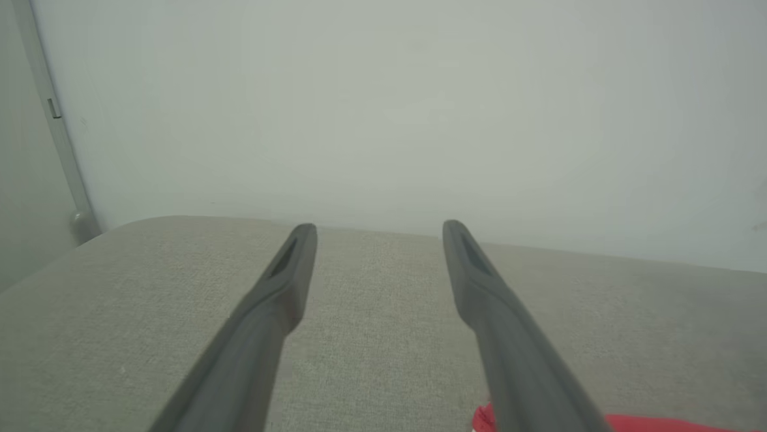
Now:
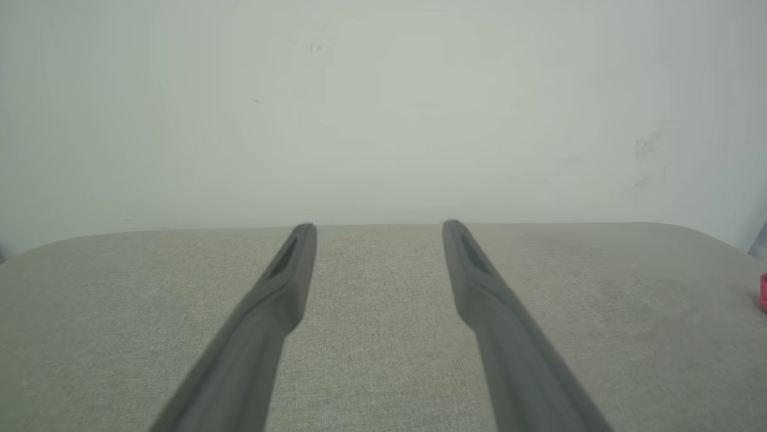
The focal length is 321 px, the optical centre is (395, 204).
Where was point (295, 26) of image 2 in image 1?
[399, 24]
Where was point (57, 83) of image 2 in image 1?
[168, 66]
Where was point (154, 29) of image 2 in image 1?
[263, 21]
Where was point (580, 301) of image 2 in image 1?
[720, 367]
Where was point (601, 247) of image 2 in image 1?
[729, 300]
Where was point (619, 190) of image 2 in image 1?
[733, 230]
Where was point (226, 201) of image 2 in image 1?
[307, 195]
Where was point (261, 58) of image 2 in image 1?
[361, 55]
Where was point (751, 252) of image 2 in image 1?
out of view
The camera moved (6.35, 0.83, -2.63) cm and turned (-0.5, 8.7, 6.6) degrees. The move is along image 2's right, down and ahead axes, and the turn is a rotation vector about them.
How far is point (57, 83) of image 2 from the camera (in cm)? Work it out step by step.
Match in image 1: (168, 66)
Lens distortion: too large to triangulate
Depth ≈ 51.1 cm
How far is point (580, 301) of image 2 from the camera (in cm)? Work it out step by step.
Match in image 1: (720, 367)
Lens distortion: too large to triangulate
Depth ≈ 33.8 cm
